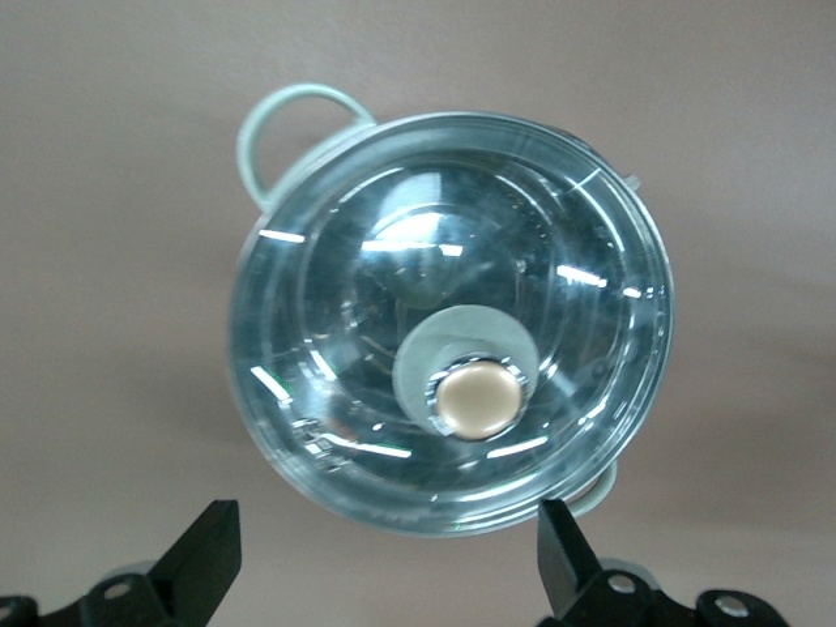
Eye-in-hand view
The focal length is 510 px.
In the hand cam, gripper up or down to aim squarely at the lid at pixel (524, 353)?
up
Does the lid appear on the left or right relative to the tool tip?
right
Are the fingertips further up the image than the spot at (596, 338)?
no
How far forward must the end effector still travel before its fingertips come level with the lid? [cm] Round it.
~9 centimeters
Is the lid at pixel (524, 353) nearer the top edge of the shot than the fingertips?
yes
